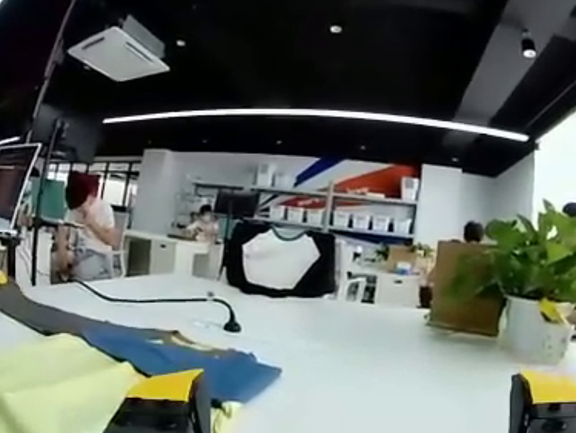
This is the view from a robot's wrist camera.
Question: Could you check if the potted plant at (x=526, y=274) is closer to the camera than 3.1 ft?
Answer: yes

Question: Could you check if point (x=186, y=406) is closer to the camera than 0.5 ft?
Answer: yes

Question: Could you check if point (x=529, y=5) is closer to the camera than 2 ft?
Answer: no

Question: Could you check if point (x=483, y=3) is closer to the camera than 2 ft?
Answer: no

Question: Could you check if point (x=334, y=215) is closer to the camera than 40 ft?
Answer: yes

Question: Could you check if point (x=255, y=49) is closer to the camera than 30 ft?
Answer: yes

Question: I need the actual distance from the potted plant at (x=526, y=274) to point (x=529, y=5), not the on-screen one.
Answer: approximately 7.2 ft

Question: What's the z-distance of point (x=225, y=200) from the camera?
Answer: approximately 14.0 ft

